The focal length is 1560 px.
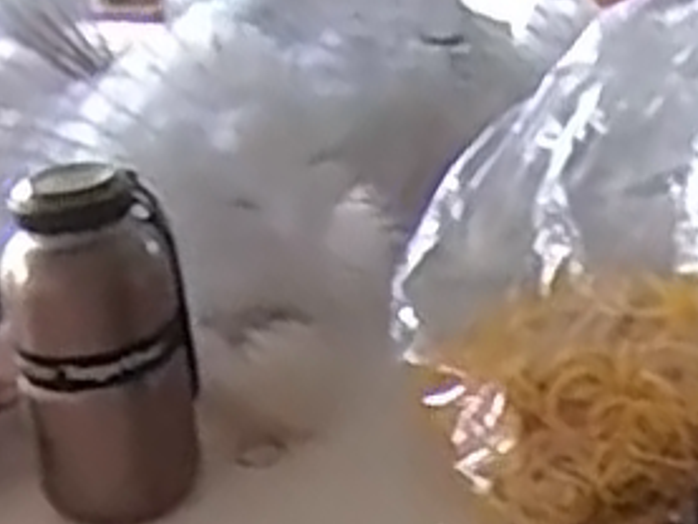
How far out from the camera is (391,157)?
884 mm

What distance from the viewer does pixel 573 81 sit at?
0.721 metres

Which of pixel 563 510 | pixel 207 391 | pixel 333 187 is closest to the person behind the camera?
pixel 563 510

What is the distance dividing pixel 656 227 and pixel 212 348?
0.227 metres

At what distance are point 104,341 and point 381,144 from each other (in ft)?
0.740

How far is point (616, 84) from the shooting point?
2.374 feet

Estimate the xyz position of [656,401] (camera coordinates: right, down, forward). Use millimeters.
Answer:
(130, 59, 657)

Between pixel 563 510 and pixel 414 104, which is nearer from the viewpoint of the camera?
pixel 563 510

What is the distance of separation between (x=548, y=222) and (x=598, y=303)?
0.042 meters

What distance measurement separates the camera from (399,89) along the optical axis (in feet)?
2.840

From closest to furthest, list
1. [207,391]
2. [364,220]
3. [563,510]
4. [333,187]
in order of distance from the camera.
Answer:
1. [563,510]
2. [207,391]
3. [333,187]
4. [364,220]

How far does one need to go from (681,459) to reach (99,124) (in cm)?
35.0

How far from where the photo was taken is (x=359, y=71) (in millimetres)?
848

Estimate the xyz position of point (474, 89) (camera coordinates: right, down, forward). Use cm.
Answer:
(7.4, -10.1, 90.9)

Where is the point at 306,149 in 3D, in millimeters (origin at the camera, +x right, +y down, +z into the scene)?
(-22, -59, 820)

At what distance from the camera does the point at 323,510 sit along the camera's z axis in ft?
2.443

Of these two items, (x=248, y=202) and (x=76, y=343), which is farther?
(x=248, y=202)

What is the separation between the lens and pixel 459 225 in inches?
28.61

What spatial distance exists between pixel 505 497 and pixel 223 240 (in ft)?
0.705

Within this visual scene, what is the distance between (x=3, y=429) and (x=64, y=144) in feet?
0.483

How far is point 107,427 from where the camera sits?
0.713 meters

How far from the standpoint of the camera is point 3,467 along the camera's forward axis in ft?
2.585

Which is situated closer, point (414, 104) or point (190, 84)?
point (190, 84)
